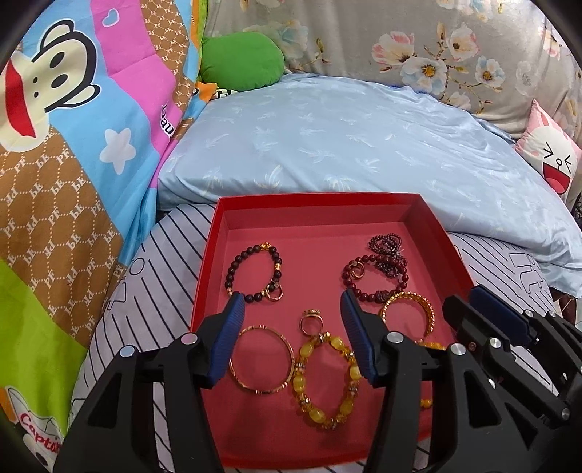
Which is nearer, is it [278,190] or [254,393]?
[254,393]

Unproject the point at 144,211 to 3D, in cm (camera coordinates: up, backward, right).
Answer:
(3.6, -27.7, -21.5)

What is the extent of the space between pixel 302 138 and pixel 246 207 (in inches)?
7.41

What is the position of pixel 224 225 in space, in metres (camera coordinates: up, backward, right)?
(0.012, -0.244, -0.074)

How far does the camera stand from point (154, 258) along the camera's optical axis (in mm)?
236

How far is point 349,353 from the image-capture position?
6.47 inches

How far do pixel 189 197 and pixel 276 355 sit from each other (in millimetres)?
246

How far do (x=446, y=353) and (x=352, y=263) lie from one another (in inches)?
6.38

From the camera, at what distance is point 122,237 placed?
226 millimetres

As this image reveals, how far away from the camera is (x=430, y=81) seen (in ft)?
2.17

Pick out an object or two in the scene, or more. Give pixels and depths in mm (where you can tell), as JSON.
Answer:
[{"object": "dark bead bracelet", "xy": [252, 271]}, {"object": "red tray", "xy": [312, 207], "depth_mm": 249}, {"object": "yellow bead bracelet", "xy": [325, 378]}]

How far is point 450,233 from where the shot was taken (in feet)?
0.85

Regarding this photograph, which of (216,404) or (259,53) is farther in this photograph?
(259,53)

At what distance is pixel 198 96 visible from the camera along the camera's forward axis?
0.48 meters

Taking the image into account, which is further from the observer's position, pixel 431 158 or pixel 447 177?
pixel 431 158

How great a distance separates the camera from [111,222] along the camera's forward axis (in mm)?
209

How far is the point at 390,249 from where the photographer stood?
22.8 centimetres

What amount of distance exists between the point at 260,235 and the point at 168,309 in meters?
0.13
